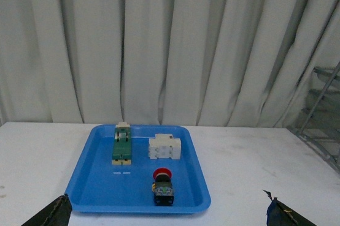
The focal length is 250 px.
In the gripper's forward direction, the gap from the tips to the button at pixel column 162, row 186 measures 11.3 inches.
